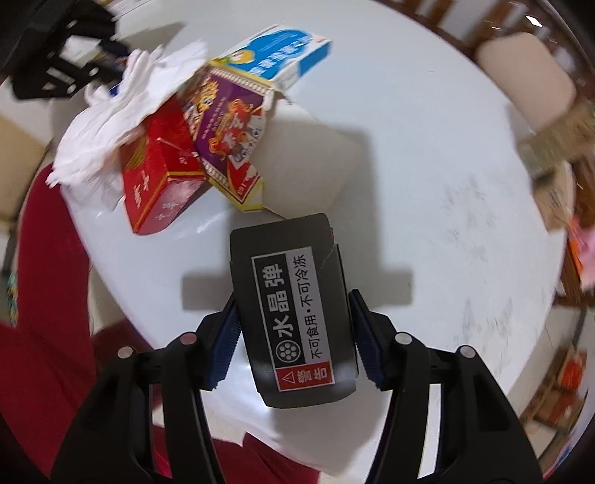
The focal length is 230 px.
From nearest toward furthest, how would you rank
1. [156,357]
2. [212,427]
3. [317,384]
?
1. [156,357]
2. [317,384]
3. [212,427]

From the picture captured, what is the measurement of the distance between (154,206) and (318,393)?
12.0cm

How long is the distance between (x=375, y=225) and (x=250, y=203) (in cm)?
7.1

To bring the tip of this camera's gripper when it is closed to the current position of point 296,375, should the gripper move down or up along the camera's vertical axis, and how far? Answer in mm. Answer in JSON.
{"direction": "down", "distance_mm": 23}

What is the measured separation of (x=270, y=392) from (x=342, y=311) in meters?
0.049

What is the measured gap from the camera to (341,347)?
3.49 inches

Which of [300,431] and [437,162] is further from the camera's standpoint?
[437,162]

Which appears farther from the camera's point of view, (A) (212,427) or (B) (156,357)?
(A) (212,427)

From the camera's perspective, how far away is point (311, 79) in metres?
0.141

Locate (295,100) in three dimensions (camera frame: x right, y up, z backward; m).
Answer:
(-0.002, 0.096, -0.138)

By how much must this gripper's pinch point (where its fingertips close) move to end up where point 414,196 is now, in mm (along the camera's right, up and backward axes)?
(73, 64, -2)

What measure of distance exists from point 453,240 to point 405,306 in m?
0.056

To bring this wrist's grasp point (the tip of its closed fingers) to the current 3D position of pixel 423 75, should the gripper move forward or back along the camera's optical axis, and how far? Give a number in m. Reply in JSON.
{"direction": "forward", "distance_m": 0.020}

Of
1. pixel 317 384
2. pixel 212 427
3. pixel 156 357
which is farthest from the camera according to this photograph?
pixel 212 427

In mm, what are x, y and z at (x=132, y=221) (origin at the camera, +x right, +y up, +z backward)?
(-96, 10, -107)

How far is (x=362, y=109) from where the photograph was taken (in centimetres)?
13.9

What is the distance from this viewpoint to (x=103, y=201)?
0.412 ft

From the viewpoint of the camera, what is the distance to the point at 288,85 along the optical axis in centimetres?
13.6

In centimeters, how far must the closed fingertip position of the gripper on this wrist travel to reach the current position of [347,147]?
9.7

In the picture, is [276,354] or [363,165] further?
[363,165]

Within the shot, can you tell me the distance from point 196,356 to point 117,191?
0.137 meters

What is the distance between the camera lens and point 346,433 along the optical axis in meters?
0.109

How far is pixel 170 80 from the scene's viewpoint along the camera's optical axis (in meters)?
0.085

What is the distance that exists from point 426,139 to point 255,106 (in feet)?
0.403

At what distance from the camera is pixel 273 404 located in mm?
84

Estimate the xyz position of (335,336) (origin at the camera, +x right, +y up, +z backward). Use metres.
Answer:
(0.016, -0.041, -0.089)

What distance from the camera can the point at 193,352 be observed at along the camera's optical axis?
0.215 feet
